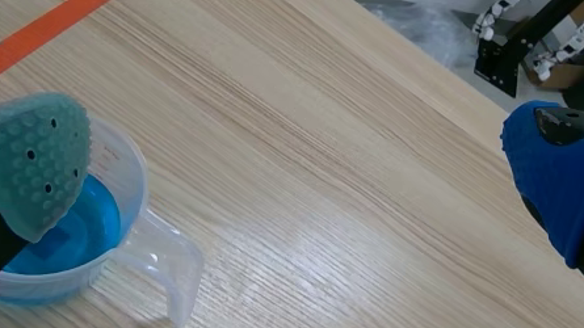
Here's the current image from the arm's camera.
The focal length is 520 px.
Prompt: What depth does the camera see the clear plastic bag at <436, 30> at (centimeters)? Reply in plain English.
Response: Around 182.2cm.

